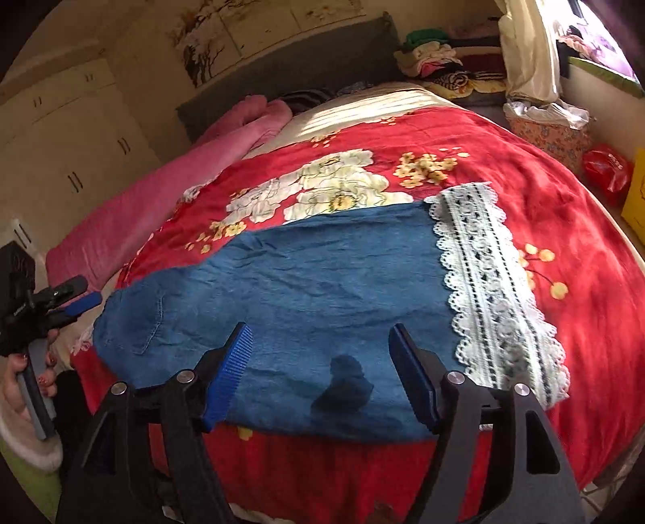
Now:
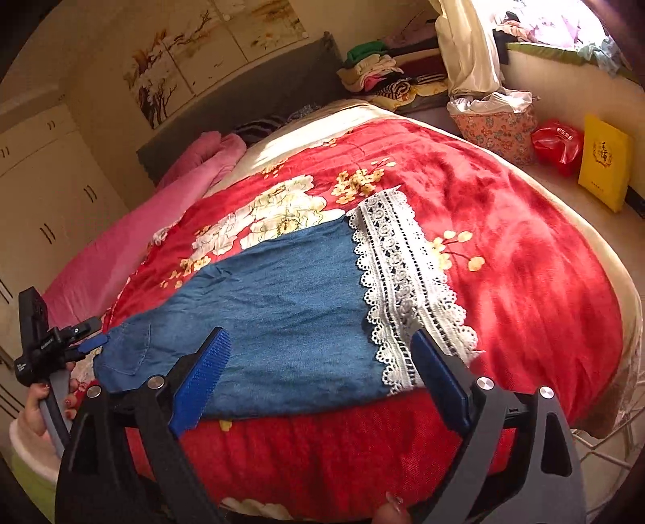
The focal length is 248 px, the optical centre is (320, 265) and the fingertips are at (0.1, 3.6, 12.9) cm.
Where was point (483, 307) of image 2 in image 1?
[566, 343]
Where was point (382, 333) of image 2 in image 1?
[470, 350]
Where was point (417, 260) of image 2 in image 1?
[511, 272]
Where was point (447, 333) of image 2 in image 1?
[546, 370]
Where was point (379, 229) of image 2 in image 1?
[468, 225]
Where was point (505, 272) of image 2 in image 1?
[585, 306]
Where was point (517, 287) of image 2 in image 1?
[594, 326]
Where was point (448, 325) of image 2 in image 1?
[549, 362]
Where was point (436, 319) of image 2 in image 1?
[540, 352]
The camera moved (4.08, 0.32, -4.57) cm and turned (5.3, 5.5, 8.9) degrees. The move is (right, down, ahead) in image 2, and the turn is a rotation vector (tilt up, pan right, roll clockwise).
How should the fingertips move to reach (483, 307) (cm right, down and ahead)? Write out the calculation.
Same point in image 1: (566, 343)
Lens distortion: too large to triangulate
Depth by eye ~ 15.7 cm
Right of the camera ~ 12.5 cm
Down from the camera ~ 3.2 cm
From the fingertips = (right, down, depth) - fingertips = (12.5, 3.2, 15.7) - (0.1, 3.6, 12.9) = (12.4, -0.4, 2.8) cm
If I closed now, would that point be between the fingertips? no
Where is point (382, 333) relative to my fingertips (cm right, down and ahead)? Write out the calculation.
Same point in image 1: (470, 350)
Lens distortion: too large to triangulate
Depth by eye ~ 18.0 cm
Right of the camera ~ 4.7 cm
Down from the camera ~ 5.2 cm
From the fingertips = (right, down, depth) - fingertips = (4.7, 5.2, 18.0) - (0.1, 3.6, 12.9) = (4.6, 1.6, 5.1) cm
If I closed now, would that point be between the fingertips? no
